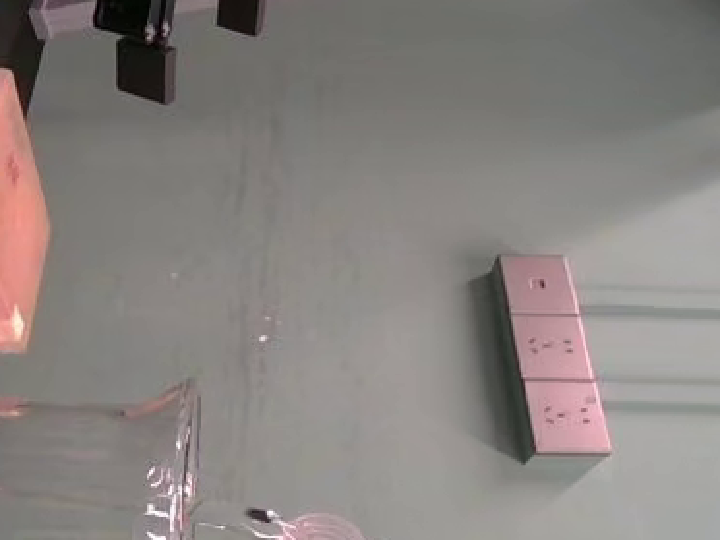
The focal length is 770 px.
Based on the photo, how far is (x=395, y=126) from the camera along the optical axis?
107.0cm

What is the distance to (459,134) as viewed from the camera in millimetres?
1084

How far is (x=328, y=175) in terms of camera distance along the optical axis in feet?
3.286

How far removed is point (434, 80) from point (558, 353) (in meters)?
0.466

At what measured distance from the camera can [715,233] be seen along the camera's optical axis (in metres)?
1.060

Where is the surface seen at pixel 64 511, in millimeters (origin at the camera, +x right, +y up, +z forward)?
(-48, -39, 118)

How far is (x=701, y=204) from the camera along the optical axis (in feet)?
3.560

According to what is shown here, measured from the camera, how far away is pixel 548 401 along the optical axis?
83.7 centimetres

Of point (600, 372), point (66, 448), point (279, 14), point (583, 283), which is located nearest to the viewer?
point (66, 448)

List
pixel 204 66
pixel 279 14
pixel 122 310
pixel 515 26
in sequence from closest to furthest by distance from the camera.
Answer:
pixel 122 310 → pixel 204 66 → pixel 279 14 → pixel 515 26

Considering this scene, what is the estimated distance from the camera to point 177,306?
2.808 ft

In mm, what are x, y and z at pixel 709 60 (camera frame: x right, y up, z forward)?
(539, 324, 1258)

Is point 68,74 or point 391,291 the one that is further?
point 68,74

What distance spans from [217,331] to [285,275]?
0.111 metres

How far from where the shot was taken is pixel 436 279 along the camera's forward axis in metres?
0.942

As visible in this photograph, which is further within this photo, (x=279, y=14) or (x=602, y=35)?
(x=602, y=35)

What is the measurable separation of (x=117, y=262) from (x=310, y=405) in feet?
0.931

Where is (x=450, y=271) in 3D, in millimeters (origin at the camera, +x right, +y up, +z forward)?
(108, -3, 951)

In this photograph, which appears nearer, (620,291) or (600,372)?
(600,372)

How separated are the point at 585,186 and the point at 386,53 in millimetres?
347

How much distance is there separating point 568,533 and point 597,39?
0.791m

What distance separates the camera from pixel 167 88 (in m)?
0.245

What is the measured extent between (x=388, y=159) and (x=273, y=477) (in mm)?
463
